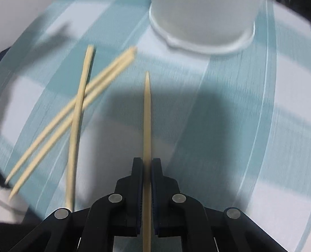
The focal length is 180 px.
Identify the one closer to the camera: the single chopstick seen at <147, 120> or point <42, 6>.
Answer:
The single chopstick seen at <147, 120>
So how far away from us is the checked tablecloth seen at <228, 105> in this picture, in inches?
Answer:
5.4 in
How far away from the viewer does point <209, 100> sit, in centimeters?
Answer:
14.1 cm
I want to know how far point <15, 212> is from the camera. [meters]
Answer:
0.117 m
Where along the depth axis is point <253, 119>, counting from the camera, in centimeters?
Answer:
13.3 cm
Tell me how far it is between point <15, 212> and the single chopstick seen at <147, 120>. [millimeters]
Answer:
162 mm
